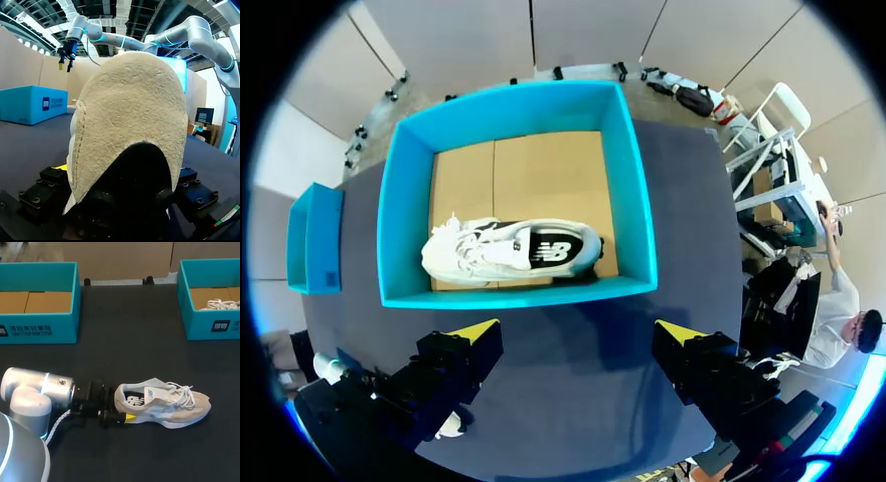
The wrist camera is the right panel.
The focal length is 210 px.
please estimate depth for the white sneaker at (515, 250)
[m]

0.25 m

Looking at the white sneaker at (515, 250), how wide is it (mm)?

75 mm

